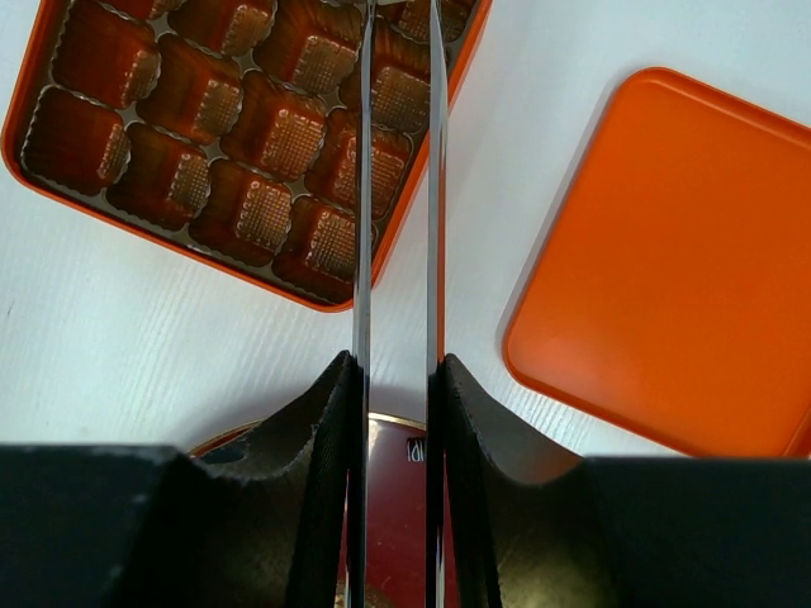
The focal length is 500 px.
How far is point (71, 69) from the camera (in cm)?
23.5
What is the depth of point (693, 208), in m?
0.273
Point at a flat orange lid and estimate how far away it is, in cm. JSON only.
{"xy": [672, 253], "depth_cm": 27.6}
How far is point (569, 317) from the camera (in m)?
0.281
